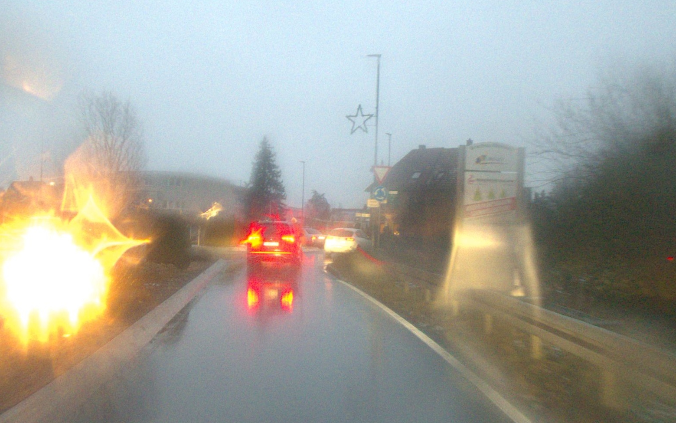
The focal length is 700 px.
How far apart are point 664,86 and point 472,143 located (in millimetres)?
4743

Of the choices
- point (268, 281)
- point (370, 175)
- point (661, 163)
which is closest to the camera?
point (661, 163)

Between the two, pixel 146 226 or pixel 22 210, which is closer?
pixel 146 226

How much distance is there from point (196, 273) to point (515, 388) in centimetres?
1413

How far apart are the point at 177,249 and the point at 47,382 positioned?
43.0 feet

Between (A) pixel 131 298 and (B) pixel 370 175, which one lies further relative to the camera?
(B) pixel 370 175

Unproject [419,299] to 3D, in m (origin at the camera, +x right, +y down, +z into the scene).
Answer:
(1.79, 1.83, 15.32)

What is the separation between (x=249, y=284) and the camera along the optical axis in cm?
2421

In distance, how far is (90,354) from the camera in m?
7.47

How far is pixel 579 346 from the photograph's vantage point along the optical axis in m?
6.08

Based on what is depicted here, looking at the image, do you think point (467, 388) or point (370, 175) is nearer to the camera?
point (467, 388)

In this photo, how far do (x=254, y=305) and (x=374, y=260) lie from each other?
5.71m

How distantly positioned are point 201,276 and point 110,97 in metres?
7.87

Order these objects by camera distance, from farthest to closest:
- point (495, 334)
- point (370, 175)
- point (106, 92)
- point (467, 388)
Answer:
point (370, 175) → point (106, 92) → point (495, 334) → point (467, 388)

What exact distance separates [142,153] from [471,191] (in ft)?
19.2

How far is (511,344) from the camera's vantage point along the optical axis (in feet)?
29.8

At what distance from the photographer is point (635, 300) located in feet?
28.3

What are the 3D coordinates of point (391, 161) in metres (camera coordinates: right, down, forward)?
(2.12, -1.89, 27.77)

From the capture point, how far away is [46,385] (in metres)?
6.14

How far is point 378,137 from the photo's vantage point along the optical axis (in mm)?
27708

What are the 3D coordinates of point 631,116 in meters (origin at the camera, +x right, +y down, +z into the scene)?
(6.73, -2.08, 16.18)

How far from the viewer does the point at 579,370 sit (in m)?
7.75

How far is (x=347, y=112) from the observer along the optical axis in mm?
27689
